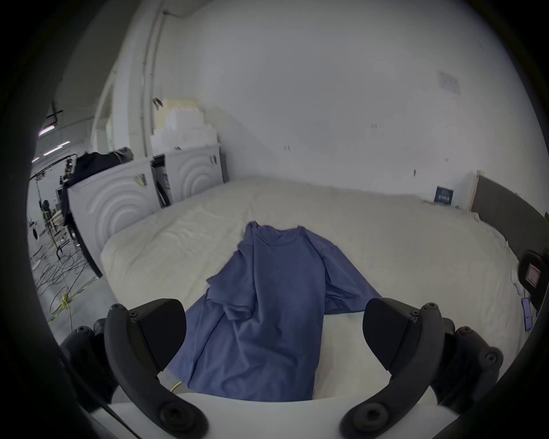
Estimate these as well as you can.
| nearer item, the spot at pixel (152, 199) vs the spot at pixel (328, 154) | The spot at pixel (152, 199). |
